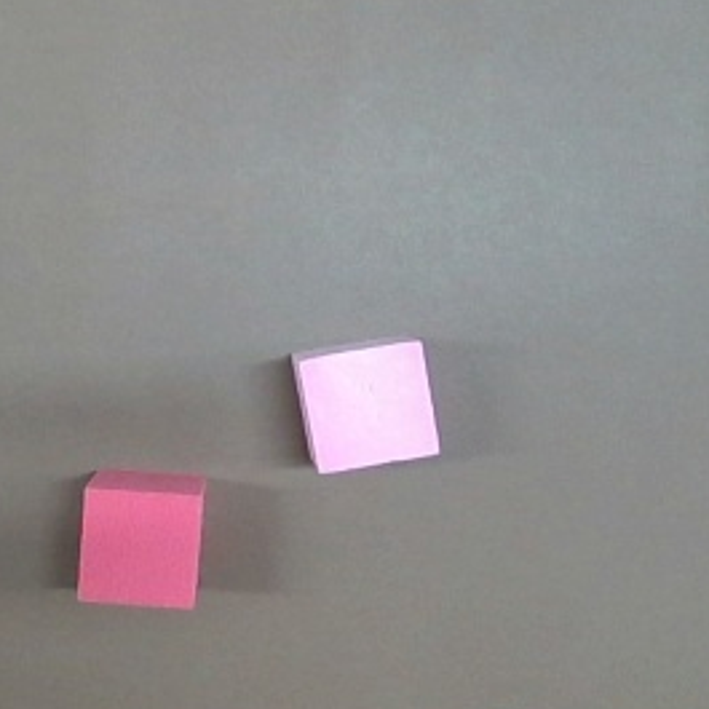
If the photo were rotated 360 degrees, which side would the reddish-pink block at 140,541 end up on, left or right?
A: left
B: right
A
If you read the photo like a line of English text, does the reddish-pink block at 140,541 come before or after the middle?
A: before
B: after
A
